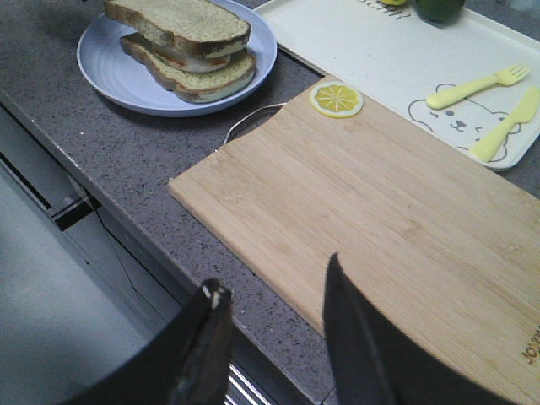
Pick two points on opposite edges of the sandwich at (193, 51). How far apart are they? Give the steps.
Physical span: about 14.7 cm
Edges: (124, 51), (247, 51)
Apparent span = 247 - 124 = 123 px
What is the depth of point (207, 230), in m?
0.368
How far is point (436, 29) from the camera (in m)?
0.580
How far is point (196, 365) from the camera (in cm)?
7.5
